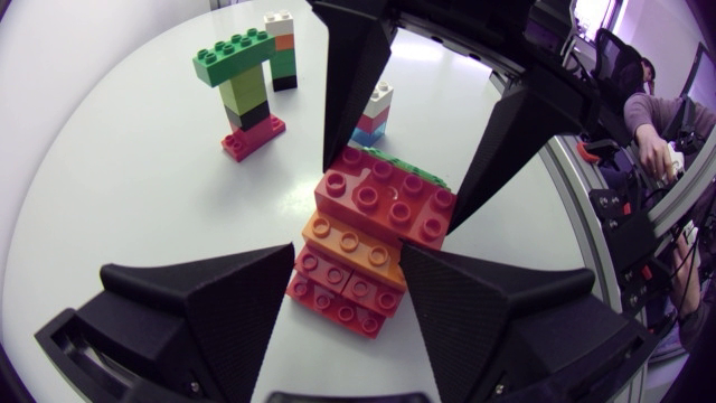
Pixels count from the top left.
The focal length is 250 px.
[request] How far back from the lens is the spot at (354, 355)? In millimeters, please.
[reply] approx. 140mm
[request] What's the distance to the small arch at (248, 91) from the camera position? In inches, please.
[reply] approx. 7.5in
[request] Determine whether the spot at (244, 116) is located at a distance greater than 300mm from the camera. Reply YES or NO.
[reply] NO
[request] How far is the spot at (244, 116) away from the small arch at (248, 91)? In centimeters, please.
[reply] approx. 2.4cm
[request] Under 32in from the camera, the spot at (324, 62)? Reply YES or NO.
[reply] YES
